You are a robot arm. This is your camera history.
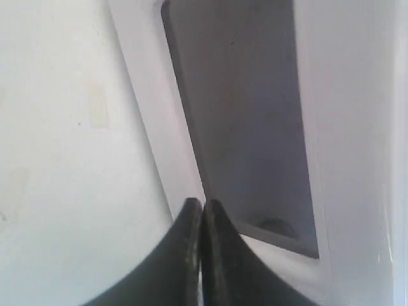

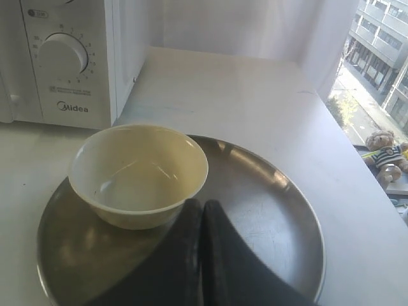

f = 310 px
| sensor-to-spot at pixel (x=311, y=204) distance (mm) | 353 |
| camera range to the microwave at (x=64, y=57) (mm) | 329 |
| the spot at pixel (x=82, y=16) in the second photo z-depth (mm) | 316 |
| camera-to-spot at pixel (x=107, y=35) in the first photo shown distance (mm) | 316 |
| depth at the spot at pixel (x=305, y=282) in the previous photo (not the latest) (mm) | 265 |
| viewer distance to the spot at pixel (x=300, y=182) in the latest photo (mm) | 384 |
